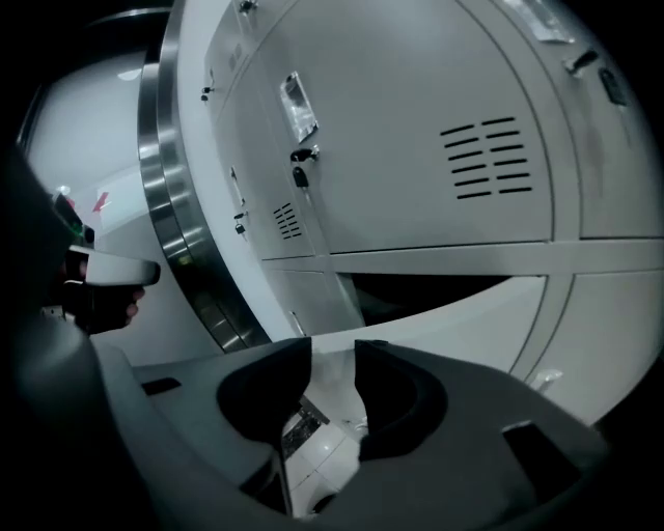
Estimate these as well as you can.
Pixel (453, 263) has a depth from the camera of 14 centimetres.
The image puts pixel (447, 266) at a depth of 15 centimetres.
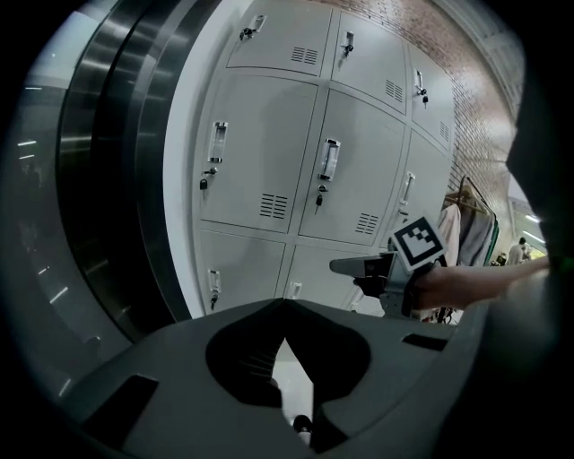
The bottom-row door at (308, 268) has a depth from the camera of 40 centimetres.
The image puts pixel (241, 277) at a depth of 39 centimetres.
